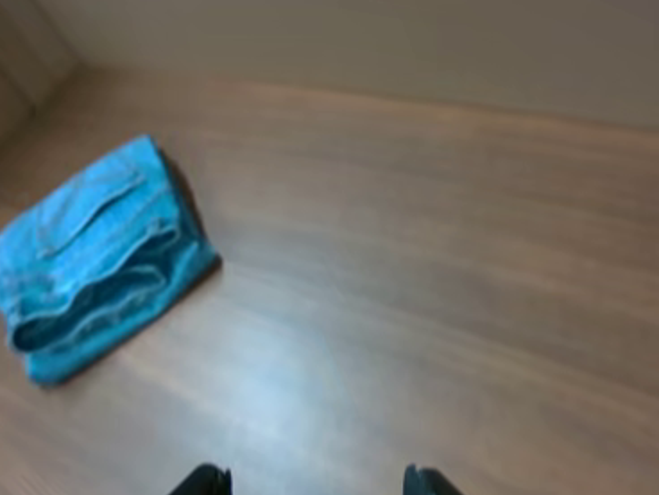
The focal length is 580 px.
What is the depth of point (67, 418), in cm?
53.8
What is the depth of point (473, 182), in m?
0.527
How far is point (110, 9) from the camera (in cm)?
76.1
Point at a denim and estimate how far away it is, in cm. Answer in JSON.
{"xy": [104, 251], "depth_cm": 57.5}
